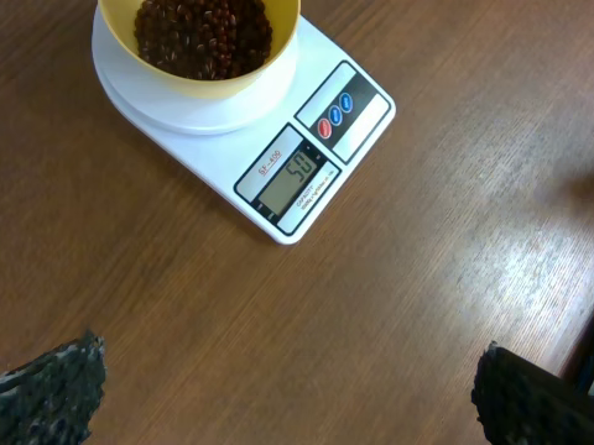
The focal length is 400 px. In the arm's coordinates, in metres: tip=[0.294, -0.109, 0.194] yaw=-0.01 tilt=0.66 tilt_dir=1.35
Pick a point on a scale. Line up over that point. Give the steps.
Scale: pixel (275, 142)
Spot straight below the gripper: (249, 319)
Gap right in the picture ≈ 0.014 m
Gap up in the picture ≈ 0.129 m
Picture right, in the arm's axes = (cos(yaw), sin(yaw)) = (cos(-0.01), sin(-0.01)) = (1.000, -0.010)
Picture up, in the arm's axes = (-sin(yaw), cos(yaw)) = (0.010, 1.000)
Move = gap right × picture right + gap up × picture up = 0.014 × (1.000, -0.010) + 0.129 × (0.010, 1.000) = (0.015, 0.129) m
Target = tip + move = (0.294, -0.109) + (0.015, 0.129) = (0.309, 0.020) m
Length of the move = √(0.015² + 0.129²) = 0.130 m
Lined up already (within 0.02 m)? 0.130 ≥ 0.02, so no
